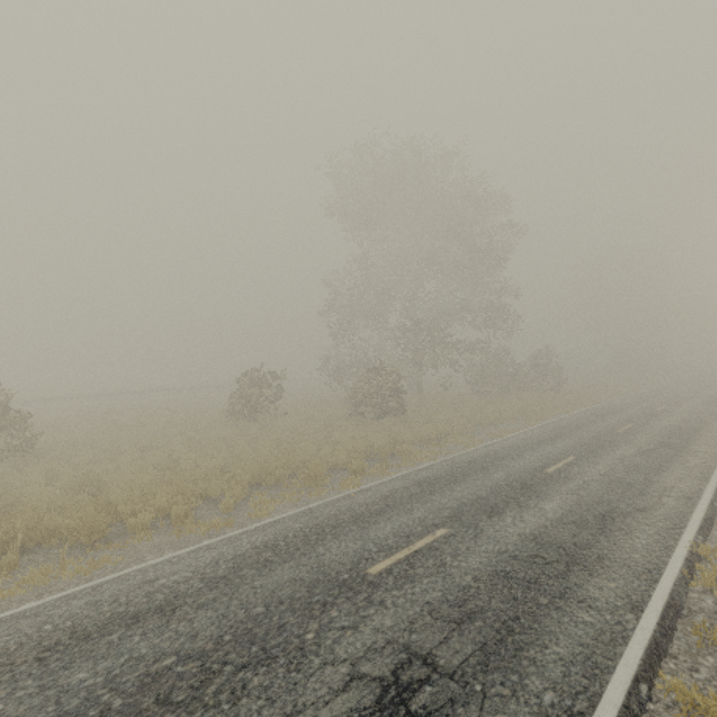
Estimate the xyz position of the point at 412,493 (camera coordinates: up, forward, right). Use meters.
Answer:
(-3.20, 12.20, 1.34)

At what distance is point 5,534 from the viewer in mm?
10910

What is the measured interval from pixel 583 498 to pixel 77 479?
13243 mm

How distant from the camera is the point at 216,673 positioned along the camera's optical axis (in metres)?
5.73

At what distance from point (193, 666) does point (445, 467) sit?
1000cm

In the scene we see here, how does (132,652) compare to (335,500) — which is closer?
(132,652)

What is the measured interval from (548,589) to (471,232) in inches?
1045

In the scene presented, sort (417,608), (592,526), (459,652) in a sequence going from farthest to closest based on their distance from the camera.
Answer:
(592,526) > (417,608) > (459,652)

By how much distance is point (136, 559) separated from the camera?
32.1 ft

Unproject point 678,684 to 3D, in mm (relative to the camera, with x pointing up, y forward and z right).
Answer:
(-3373, 5283, 3343)

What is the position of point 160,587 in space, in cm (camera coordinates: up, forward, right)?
(-340, 802, -292)

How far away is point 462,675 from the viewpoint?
549 cm

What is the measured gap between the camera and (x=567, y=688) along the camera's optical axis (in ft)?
17.2

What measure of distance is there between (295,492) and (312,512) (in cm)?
224

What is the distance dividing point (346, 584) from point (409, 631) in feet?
4.94

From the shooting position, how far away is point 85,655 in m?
6.29

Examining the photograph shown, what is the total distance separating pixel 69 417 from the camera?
30.1m

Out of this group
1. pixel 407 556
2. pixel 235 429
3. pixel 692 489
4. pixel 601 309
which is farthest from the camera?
pixel 601 309

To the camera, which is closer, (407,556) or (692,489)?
(407,556)

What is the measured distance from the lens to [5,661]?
6.33 metres

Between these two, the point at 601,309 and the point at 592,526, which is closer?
the point at 592,526

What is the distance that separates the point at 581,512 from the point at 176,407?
97.7ft

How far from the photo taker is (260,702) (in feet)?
17.2
